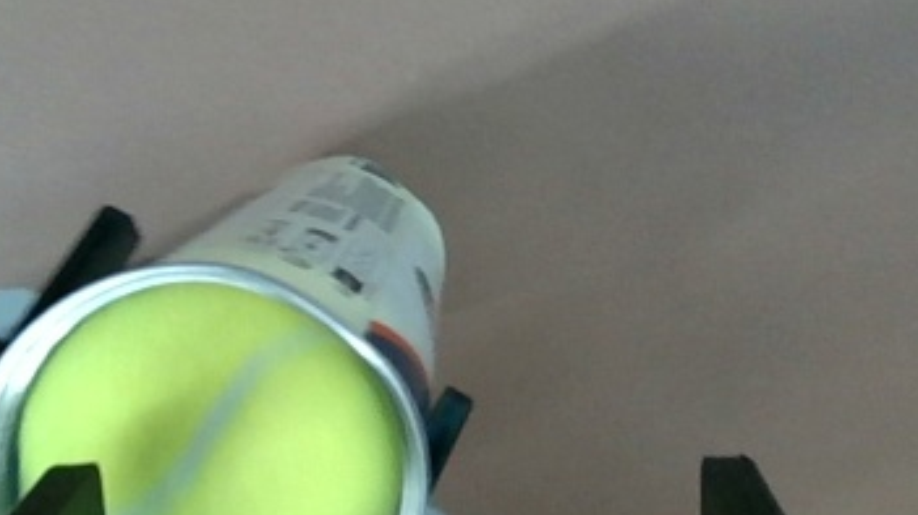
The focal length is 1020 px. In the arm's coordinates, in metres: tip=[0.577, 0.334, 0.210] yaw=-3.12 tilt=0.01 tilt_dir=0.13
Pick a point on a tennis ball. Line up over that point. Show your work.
Tennis ball: pixel (241, 432)
Going straight down, the gripper lands at: (408, 449)
Offset right in the image ≈ -0.028 m
Offset up in the image ≈ 0.003 m
Image right, in the arm's axes = (cos(yaw), sin(yaw)) = (cos(-3.12), sin(-3.12)) = (-1.000, -0.022)
Image up, in the arm's axes = (-sin(yaw), cos(yaw)) = (0.022, -1.000)
Move = offset right · image right + offset up · image up = -0.028 · (-1.000, -0.022) + 0.003 · (0.022, -1.000) = (0.028, -0.002) m
New position = tip + move = (0.577, 0.334) + (0.028, -0.002) = (0.605, 0.332) m
Length of the move = √(0.028² + (-0.002)²) = 0.028 m
Already lined up (within 0.02 m)? 0.028 ≥ 0.02, so no
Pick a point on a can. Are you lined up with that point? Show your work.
Can: pixel (299, 233)
Going straight down, the gripper lands at: (408, 449)
Offset right in the image ≈ -0.023 m
Offset up in the image ≈ 0.029 m
Image right, in the arm's axes = (cos(yaw), sin(yaw)) = (cos(-3.12), sin(-3.12)) = (-1.000, -0.022)
Image up, in the arm's axes = (-sin(yaw), cos(yaw)) = (0.022, -1.000)
Move = offset right · image right + offset up · image up = -0.023 · (-1.000, -0.022) + 0.029 · (0.022, -1.000) = (0.024, -0.028) m
New position = tip + move = (0.577, 0.334) + (0.024, -0.028) = (0.601, 0.306) m
Length of the move = √(0.024² + (-0.028)²) = 0.037 m
Lined up (within 0.02 m)? 0.037 ≥ 0.02, so no
